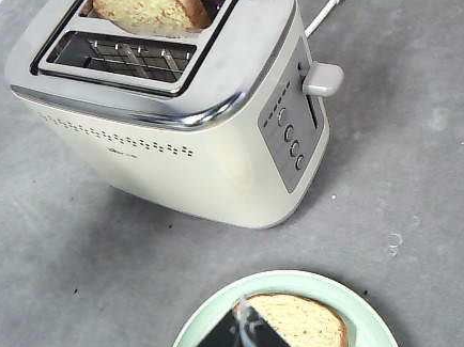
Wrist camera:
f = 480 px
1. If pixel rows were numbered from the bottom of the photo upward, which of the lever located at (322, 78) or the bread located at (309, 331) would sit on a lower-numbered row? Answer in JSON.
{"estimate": "the bread"}
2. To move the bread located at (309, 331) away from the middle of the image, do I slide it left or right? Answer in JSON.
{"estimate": "right"}
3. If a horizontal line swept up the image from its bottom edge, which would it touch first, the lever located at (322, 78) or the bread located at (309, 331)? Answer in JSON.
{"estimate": "the bread"}
